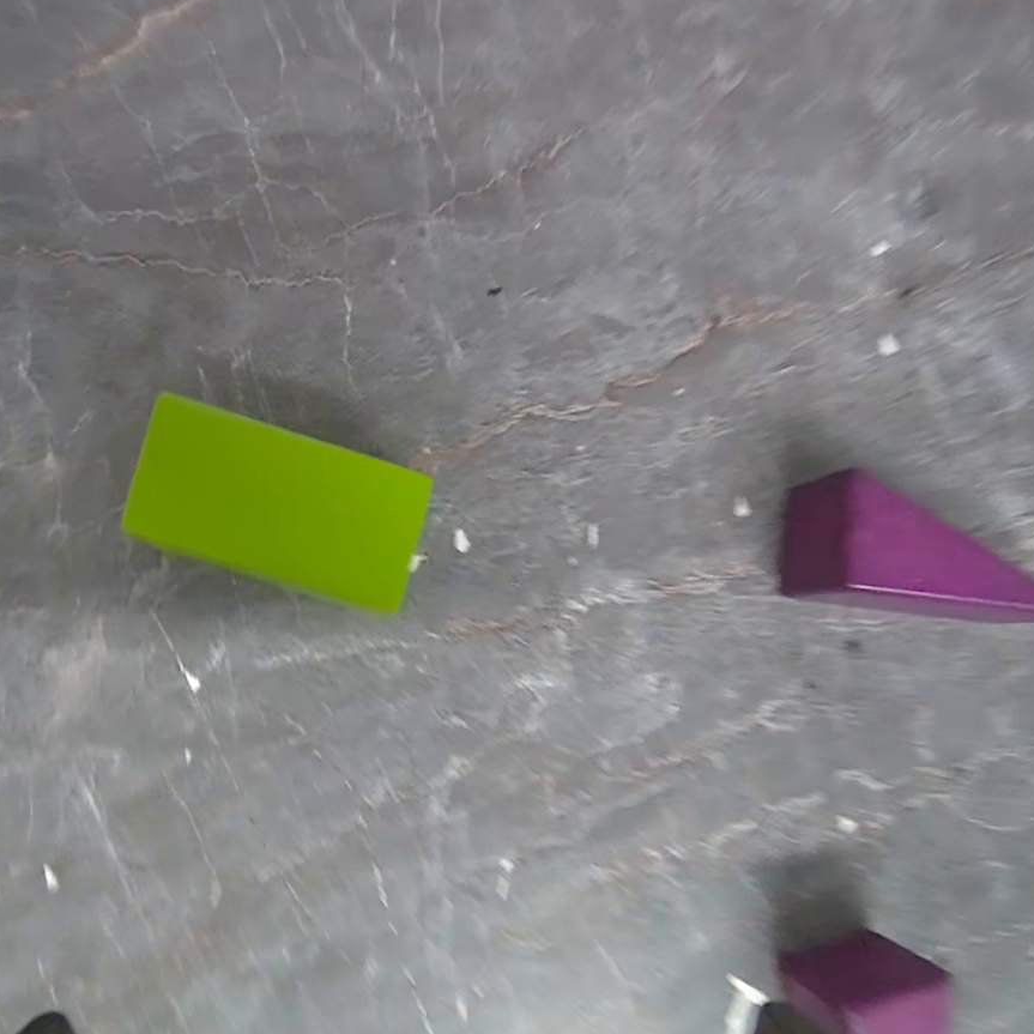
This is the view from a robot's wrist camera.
depth to the purple wedge at x=875, y=1016: 167 mm.
Euclidean distance the green brick at x=276, y=519 to the purple wedge at x=875, y=1016: 158 mm.
max dimension of the green brick at x=276, y=519: 59 mm.
